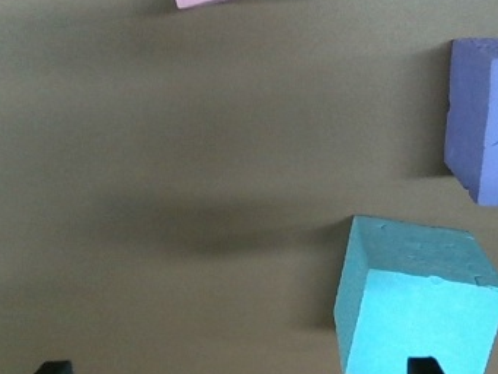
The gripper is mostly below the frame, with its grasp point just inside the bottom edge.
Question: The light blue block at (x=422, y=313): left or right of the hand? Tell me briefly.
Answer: Right for the light blue block at (x=422, y=313).

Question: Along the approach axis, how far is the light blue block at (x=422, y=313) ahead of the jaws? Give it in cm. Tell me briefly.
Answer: The light blue block at (x=422, y=313): 7.5cm.

